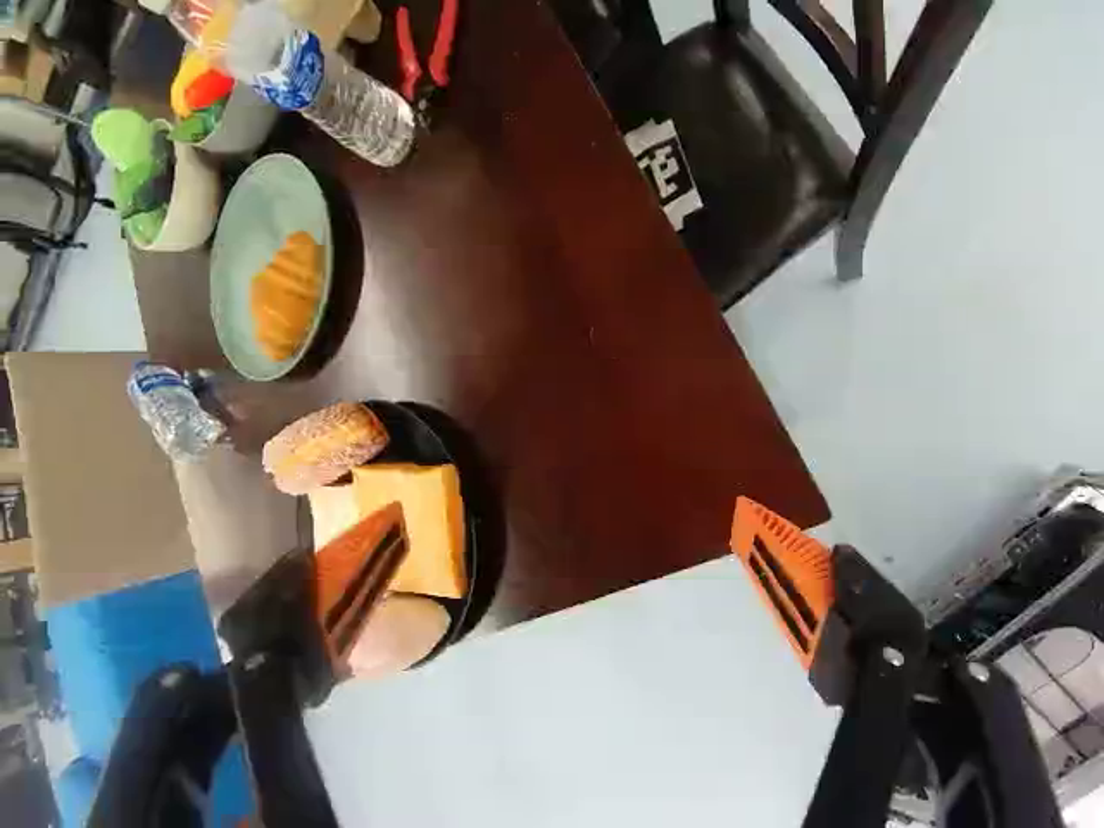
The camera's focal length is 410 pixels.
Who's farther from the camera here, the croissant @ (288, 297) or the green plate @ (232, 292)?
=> the green plate
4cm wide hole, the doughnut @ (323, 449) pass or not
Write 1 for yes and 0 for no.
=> 0
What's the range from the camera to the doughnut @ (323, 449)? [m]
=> 0.358m
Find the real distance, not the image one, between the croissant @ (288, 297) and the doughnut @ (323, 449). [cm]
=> 18.6cm
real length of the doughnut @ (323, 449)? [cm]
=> 11.2cm
